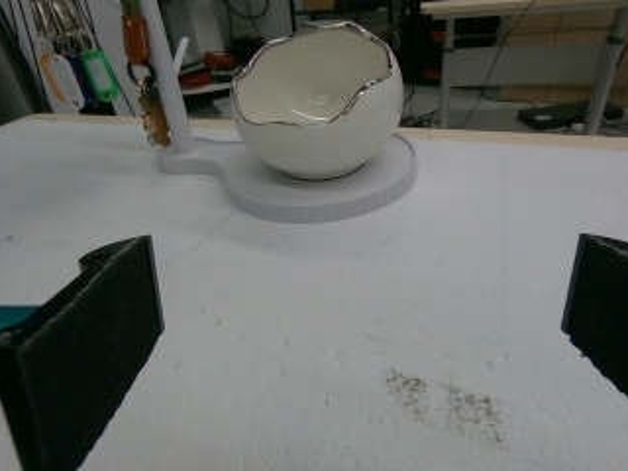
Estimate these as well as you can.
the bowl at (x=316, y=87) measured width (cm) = 12.6
